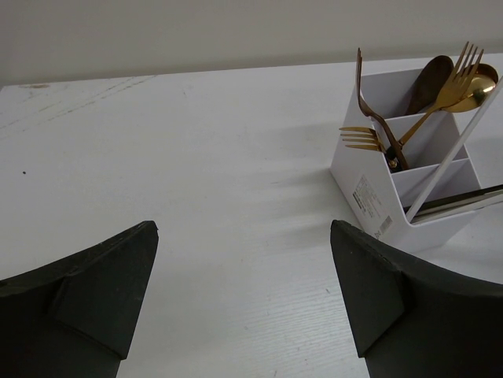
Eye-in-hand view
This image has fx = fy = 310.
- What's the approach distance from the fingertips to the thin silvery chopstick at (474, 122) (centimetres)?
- 14.6 centimetres
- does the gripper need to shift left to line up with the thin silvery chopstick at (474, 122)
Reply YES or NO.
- NO
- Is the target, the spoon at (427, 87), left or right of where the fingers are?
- Right
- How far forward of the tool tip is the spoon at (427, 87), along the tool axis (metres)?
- 0.208 metres
